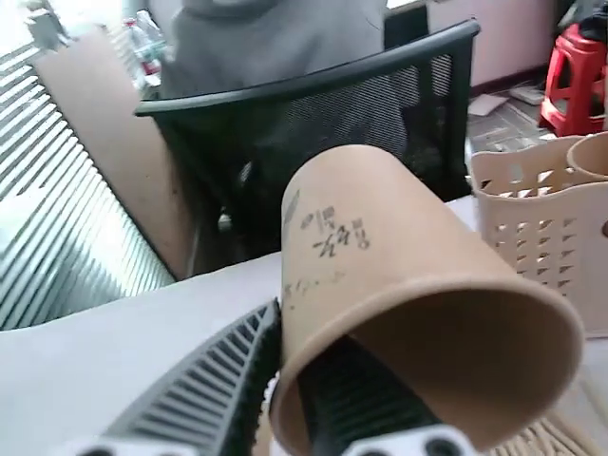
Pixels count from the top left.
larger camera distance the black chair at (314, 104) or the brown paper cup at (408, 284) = black chair
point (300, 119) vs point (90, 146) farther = point (90, 146)
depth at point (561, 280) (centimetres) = 33.9
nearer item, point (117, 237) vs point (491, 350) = point (491, 350)
